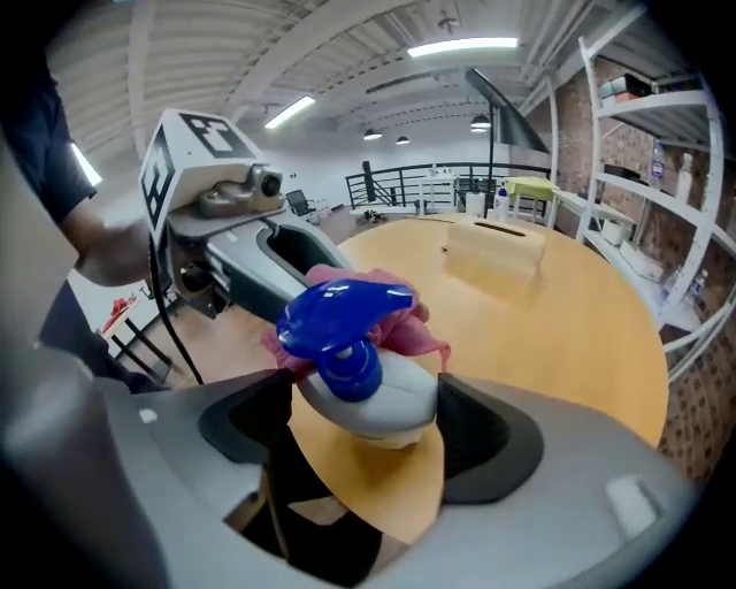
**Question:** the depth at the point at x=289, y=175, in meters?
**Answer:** 3.540 m.

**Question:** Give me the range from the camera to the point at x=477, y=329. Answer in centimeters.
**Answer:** 25.0 cm.

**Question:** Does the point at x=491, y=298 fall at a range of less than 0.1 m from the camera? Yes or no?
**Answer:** No.

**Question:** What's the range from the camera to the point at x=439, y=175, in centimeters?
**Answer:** 221.6 cm.

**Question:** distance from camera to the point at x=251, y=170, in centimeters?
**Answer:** 9.9 cm.

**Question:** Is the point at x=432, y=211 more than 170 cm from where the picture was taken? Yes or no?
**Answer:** Yes.

